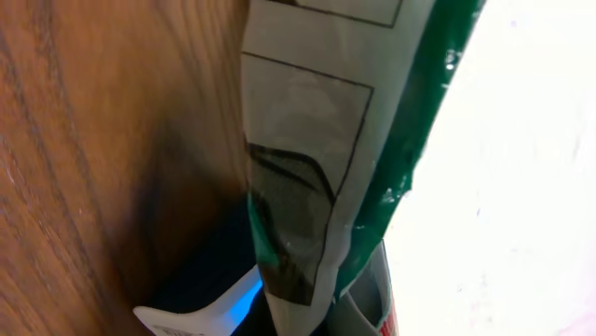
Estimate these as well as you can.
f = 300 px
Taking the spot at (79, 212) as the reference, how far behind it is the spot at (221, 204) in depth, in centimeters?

6.5

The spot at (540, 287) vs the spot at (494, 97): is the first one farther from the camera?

Yes

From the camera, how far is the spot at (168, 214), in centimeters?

17.2

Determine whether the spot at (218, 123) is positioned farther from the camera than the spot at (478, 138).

Yes

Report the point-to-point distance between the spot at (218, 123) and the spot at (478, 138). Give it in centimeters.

15.3

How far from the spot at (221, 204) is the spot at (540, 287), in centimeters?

20.2

